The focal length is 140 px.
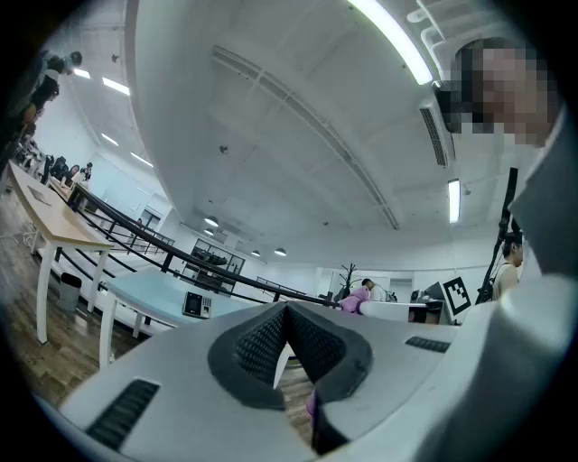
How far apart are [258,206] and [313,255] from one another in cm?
277.7

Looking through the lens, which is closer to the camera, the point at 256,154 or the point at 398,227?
the point at 256,154

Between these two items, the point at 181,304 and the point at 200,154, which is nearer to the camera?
the point at 181,304

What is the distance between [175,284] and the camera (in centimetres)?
90.1

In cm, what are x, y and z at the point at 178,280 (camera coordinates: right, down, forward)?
(-105.3, 47.7, 105.3)

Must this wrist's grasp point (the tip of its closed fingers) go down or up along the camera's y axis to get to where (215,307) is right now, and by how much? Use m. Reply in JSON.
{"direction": "down", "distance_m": 0.533}

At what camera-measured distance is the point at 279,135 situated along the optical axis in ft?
7.520

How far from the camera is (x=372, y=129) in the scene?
1.627m

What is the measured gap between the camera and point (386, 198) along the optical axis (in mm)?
2661

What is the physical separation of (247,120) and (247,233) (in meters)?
5.038

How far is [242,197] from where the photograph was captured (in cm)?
426.6

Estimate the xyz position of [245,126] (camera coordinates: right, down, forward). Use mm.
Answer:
(-856, -2054, 2245)

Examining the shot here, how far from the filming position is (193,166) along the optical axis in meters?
3.091

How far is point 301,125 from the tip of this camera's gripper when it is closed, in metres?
2.676

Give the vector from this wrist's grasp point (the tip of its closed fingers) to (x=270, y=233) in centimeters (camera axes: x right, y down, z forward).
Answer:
(-80.0, 6.8, 580.0)

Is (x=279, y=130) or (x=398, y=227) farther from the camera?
(x=398, y=227)

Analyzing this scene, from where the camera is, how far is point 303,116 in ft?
5.562

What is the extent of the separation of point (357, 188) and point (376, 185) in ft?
1.521

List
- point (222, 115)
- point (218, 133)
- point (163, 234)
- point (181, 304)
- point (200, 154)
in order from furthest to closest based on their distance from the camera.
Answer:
point (163, 234)
point (200, 154)
point (218, 133)
point (222, 115)
point (181, 304)

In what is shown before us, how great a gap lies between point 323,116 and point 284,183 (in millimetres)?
1889

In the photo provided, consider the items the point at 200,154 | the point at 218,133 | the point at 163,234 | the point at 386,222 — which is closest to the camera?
the point at 218,133

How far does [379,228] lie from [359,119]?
3.266 meters

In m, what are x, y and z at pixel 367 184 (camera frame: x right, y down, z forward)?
(1.646, -0.967, 2.553)

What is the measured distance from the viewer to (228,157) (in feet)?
9.830

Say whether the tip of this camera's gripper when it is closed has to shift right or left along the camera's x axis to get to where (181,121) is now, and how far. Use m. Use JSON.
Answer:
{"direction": "left", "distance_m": 1.893}

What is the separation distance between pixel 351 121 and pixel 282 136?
1.274 meters

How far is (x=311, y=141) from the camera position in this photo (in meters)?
2.232
